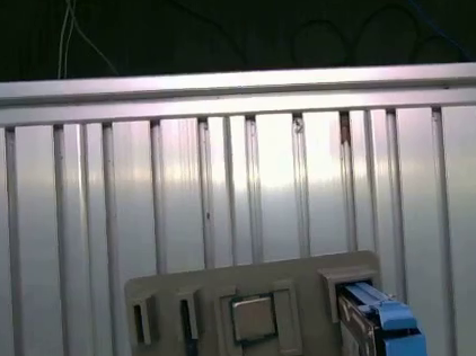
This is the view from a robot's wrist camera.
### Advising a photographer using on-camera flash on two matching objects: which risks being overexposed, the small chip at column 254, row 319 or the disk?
the disk

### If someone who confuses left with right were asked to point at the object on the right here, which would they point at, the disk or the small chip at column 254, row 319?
the small chip

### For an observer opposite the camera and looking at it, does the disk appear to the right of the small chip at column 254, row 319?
no

